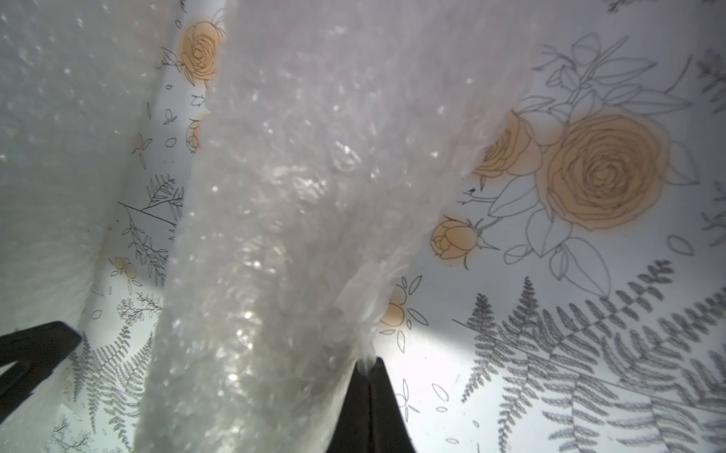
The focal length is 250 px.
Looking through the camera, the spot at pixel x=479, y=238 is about 10.7 cm away.
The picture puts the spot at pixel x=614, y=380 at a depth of 10.1 cm.
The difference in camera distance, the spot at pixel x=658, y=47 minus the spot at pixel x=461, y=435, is -3.4 cm.
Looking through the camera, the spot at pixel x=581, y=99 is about 9.3 cm away.
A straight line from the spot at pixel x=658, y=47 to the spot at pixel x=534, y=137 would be 4.4 cm long.
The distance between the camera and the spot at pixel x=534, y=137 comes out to 9.8 cm.
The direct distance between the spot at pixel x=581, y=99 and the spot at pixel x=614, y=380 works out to 10.3 cm.
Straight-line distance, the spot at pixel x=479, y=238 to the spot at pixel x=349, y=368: 7.6 cm.
